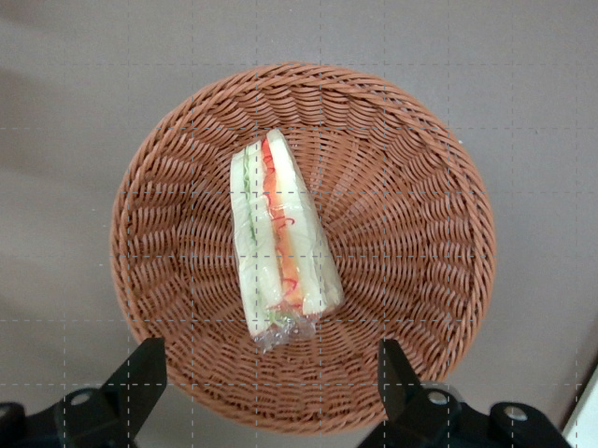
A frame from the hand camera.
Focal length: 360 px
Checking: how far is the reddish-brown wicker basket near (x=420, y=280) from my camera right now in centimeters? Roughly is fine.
31 cm
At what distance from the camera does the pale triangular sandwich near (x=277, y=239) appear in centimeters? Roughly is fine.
22 cm
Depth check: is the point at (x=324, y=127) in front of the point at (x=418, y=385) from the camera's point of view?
no
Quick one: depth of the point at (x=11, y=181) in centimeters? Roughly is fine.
33 cm
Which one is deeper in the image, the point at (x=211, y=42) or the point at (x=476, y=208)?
the point at (x=211, y=42)
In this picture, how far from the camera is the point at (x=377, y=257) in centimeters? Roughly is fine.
31 cm
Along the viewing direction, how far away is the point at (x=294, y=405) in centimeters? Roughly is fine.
31 cm
